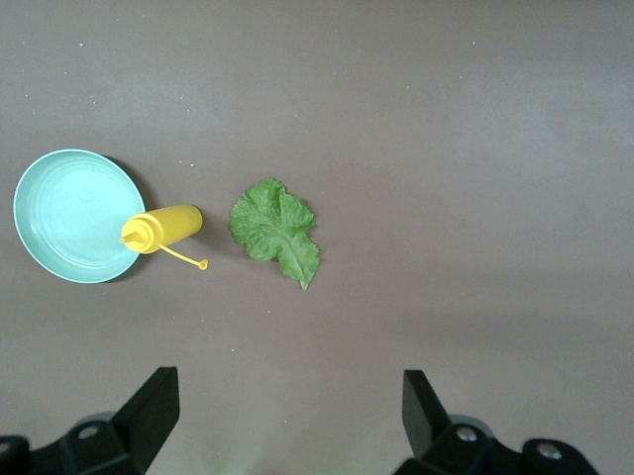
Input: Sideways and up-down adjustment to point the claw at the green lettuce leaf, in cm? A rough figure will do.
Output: 5 cm to the left, 2 cm up
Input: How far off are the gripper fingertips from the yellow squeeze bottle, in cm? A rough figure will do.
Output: 35 cm
